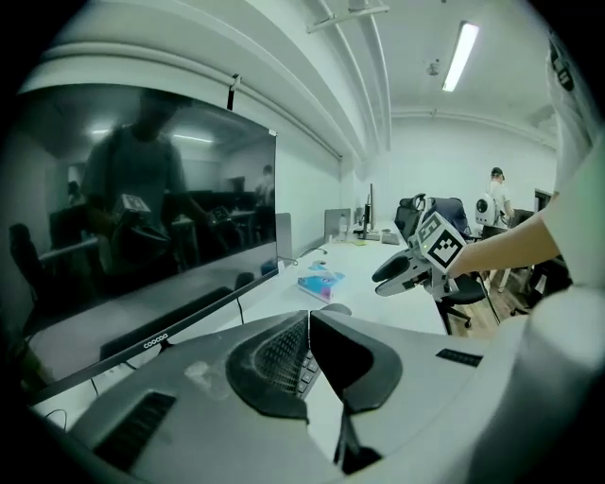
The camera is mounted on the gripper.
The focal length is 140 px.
Do you think the surface at column 354, row 174 or the surface at column 372, row 315 is closer to the camera? Tell me briefly.
Looks like the surface at column 372, row 315.
So how far away from us is the surface at column 211, row 191 in this picture? Answer in a sentence.
It's roughly 7.9 inches from the lens.
How far off is the surface at column 211, row 191 from the surface at column 172, row 229? Tell me briefly.
Straight line: 3.3 inches.
the depth at the surface at column 409, row 312? Answer in a sentence.
I'd say 12.6 inches.
If I drew a straight line from the surface at column 240, row 216 to the surface at column 409, row 312, how long would it be? Tell me briefly.
Somewhere around 19.2 inches.
How far does the surface at column 240, row 216 lie from the point of view of this shot? Answer in a sentence.
The depth is 10.3 inches.
What's the distance to the surface at column 172, row 229 from the camera position? Tell me briefly.
Roughly 6.2 inches from the viewpoint.
Give me the range from the camera to the surface at column 425, row 186. Answer in a sentence.
That's 81.7 inches.
